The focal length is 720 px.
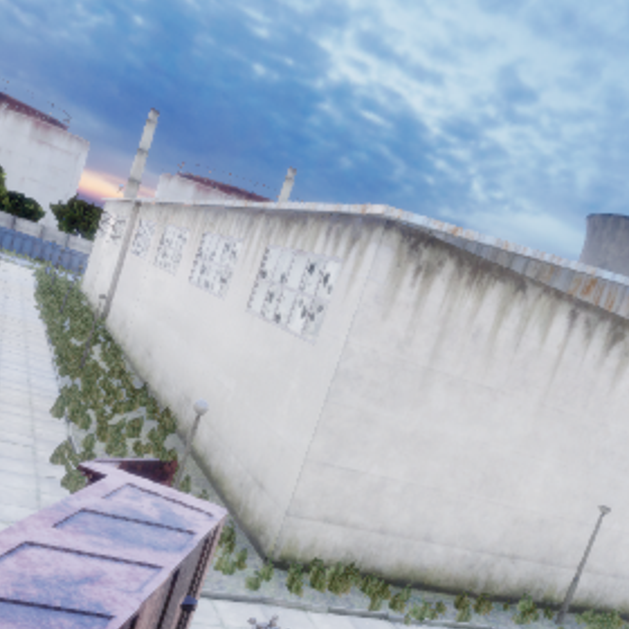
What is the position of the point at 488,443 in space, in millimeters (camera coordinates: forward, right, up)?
(17121, 4251, -3198)

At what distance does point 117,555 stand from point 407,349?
10.4 m

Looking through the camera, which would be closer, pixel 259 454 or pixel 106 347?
pixel 259 454

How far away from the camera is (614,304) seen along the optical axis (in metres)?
17.9

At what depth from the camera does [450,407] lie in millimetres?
16555

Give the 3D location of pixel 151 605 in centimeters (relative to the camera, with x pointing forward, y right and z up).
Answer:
(624, -147, -264)

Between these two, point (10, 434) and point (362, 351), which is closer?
point (362, 351)

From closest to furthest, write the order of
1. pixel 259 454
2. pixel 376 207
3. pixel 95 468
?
pixel 95 468 → pixel 376 207 → pixel 259 454

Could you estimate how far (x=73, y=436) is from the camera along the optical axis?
1989 cm

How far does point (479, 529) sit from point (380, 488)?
10.5ft

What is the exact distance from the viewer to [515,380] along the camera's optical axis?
56.2ft

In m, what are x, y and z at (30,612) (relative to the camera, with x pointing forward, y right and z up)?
(5.06, -2.07, -2.19)

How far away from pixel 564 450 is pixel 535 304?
4052 mm

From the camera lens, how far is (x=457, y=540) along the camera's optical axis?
56.5 ft

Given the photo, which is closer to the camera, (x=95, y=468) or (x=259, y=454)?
(x=95, y=468)

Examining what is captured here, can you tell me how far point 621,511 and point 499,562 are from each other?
13.2 feet

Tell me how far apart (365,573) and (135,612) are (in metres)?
11.8

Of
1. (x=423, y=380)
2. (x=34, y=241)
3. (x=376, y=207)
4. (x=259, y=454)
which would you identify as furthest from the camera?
(x=34, y=241)

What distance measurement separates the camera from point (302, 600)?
1422 centimetres

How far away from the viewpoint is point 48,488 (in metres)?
15.9

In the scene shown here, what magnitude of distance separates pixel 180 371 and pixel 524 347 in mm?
13599

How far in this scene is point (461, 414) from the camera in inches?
657

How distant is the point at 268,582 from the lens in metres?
14.6
